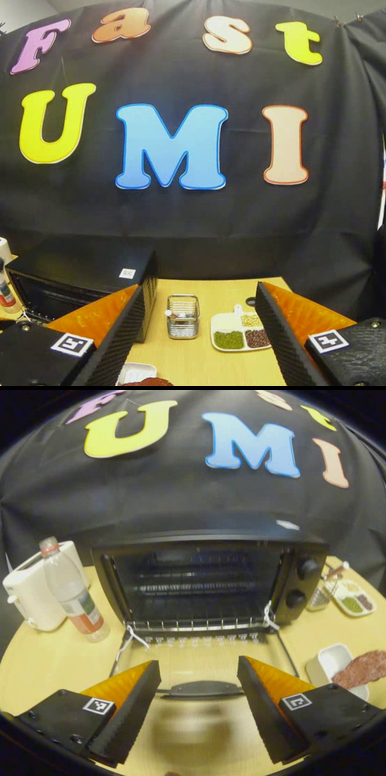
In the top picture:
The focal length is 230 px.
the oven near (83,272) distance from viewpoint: 41.5 centimeters.
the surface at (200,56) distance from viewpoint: 63.1 centimeters.
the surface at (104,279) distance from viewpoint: 39.8 centimeters.
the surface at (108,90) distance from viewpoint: 63.1 centimeters.
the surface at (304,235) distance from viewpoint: 71.2 centimeters.
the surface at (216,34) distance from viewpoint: 62.3 centimeters.
